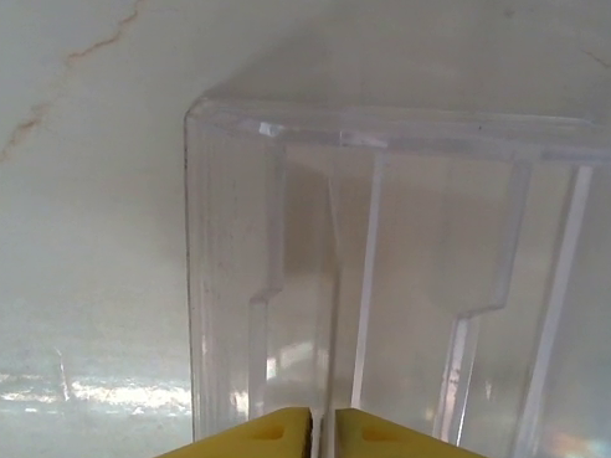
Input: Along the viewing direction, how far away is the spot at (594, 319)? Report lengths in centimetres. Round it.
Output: 13cm.
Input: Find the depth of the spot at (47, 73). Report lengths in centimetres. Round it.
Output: 10cm.
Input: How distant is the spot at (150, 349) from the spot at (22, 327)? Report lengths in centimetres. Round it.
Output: 3cm.
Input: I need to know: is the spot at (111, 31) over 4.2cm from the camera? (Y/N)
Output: Y.
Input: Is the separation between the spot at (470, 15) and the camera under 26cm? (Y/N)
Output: Y.
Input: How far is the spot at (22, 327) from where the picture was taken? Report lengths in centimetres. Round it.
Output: 12cm.
